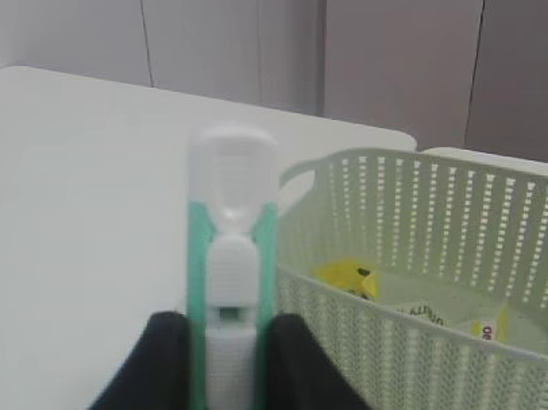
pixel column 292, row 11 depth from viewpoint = 148.3 cm
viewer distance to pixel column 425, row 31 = 142.9 cm
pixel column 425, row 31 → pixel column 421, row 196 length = 106.9 cm
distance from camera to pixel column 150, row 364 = 9.7 cm
